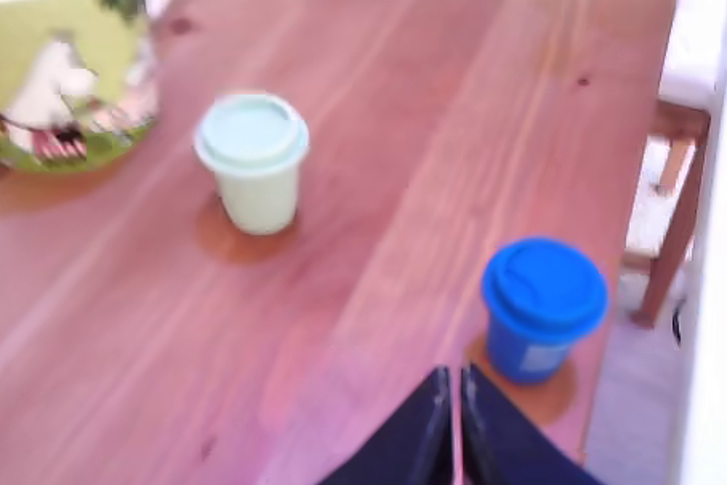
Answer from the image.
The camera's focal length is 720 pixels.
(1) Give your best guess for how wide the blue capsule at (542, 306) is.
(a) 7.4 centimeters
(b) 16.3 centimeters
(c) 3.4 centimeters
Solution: (c) 3.4 centimeters
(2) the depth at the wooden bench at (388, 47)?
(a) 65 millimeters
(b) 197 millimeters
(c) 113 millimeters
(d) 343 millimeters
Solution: (d) 343 millimeters
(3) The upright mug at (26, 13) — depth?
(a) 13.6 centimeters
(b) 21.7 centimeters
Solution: (b) 21.7 centimeters
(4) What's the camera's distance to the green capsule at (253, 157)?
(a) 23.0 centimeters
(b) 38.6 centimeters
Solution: (a) 23.0 centimeters
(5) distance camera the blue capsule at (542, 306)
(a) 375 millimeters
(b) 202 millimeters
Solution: (b) 202 millimeters
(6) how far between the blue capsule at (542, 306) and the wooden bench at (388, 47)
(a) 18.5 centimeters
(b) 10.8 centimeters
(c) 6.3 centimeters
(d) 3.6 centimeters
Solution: (a) 18.5 centimeters
